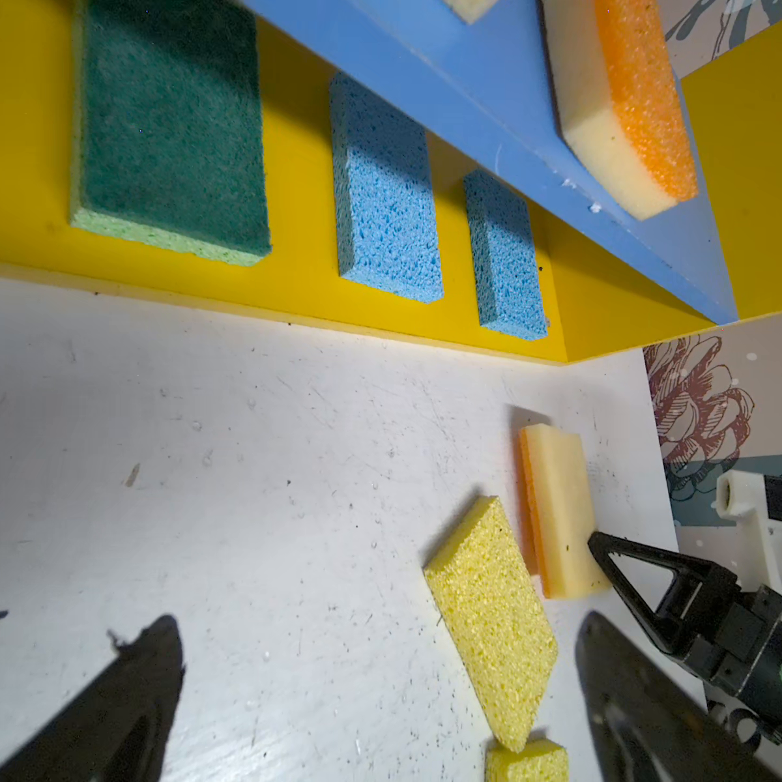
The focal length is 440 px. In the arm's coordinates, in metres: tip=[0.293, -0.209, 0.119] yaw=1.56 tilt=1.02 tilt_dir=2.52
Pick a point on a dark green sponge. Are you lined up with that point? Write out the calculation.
Dark green sponge: at (169, 186)
Spot straight below the gripper: (177, 591)
Gap right in the picture ≈ -0.032 m
Gap up in the picture ≈ 0.136 m
Picture right, in the arm's axes = (cos(yaw), sin(yaw)) = (cos(1.56), sin(1.56)) = (0.011, 1.000)
Picture up, in the arm's axes = (-sin(yaw), cos(yaw)) = (-1.000, 0.011)
Move = gap right × picture right + gap up × picture up = -0.032 × (0.011, 1.000) + 0.136 × (-1.000, 0.011) = (-0.136, -0.031) m
Target = tip + move = (0.293, -0.209) + (-0.136, -0.031) = (0.157, -0.240) m
Length of the move = √((-0.136)² + (-0.031)²) = 0.139 m
Lined up (within 0.02 m)? 0.139 ≥ 0.02, so no
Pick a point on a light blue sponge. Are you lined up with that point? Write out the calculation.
Light blue sponge: at (382, 172)
Spot straight below the gripper: (177, 591)
Gap right in the picture ≈ 0.081 m
Gap up in the picture ≈ 0.211 m
Picture right, in the arm's axes = (cos(yaw), sin(yaw)) = (cos(1.56), sin(1.56)) = (0.011, 1.000)
Picture up, in the arm's axes = (-sin(yaw), cos(yaw)) = (-1.000, 0.011)
Move = gap right × picture right + gap up × picture up = 0.081 × (0.011, 1.000) + 0.211 × (-1.000, 0.011) = (-0.210, 0.083) m
Target = tip + move = (0.293, -0.209) + (-0.210, 0.083) = (0.083, -0.126) m
Length of the move = √((-0.210)² + 0.083²) = 0.226 m
Lined up (within 0.02 m)? 0.226 ≥ 0.02, so no
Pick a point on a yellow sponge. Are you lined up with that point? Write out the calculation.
Yellow sponge: at (486, 598)
Spot straight below the gripper: (177, 591)
Gap right in the picture ≈ 0.183 m
Gap up in the picture ≈ -0.018 m
Picture right, in the arm's axes = (cos(yaw), sin(yaw)) = (cos(1.56), sin(1.56)) = (0.011, 1.000)
Picture up, in the arm's axes = (-sin(yaw), cos(yaw)) = (-1.000, 0.011)
Move = gap right × picture right + gap up × picture up = 0.183 × (0.011, 1.000) + (-0.018) × (-1.000, 0.011) = (0.020, 0.183) m
Target = tip + move = (0.293, -0.209) + (0.020, 0.183) = (0.313, -0.026) m
Length of the move = √(0.020² + 0.183²) = 0.184 m
Lined up (within 0.02 m)? 0.184 ≥ 0.02, so no
